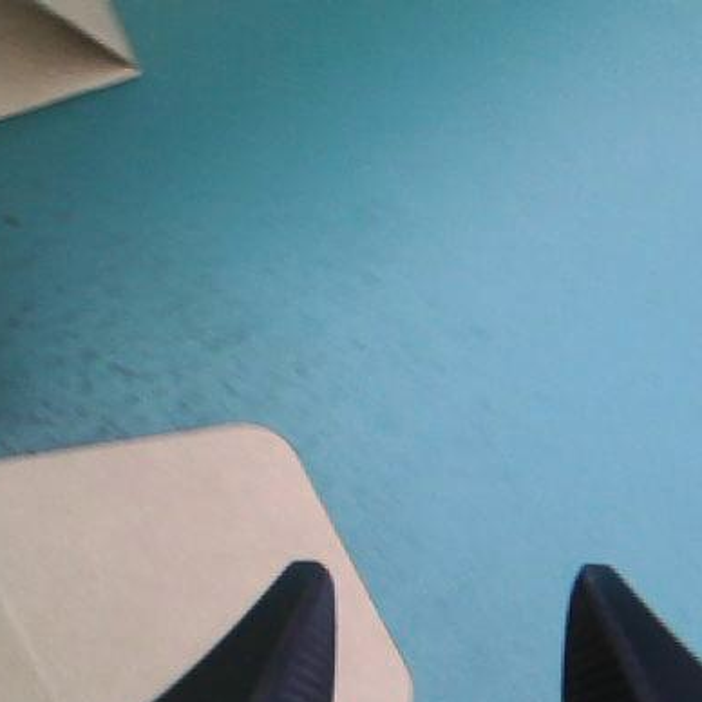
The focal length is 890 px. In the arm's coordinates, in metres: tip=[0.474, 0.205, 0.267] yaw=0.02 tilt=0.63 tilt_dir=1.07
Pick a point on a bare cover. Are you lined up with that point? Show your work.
Bare cover: at (172, 561)
Spot straight below the gripper: (244, 575)
Offset right in the image ≈ -0.023 m
Offset up in the image ≈ 0.004 m
Image right, in the arm's axes = (cos(yaw), sin(yaw)) = (cos(0.02), sin(0.02)) = (1.000, 0.020)
Image up, in the arm's axes = (-sin(yaw), cos(yaw)) = (-0.020, 1.000)
Move = offset right · image right + offset up · image up = -0.023 · (1.000, 0.020) + 0.004 · (-0.020, 1.000) = (-0.023, 0.004) m
Target = tip + move = (0.474, 0.205) + (-0.023, 0.004) = (0.451, 0.209) m
Length of the move = √((-0.023)² + 0.004²) = 0.023 m
Lined up (within 0.02 m)? 0.023 ≥ 0.02, so no
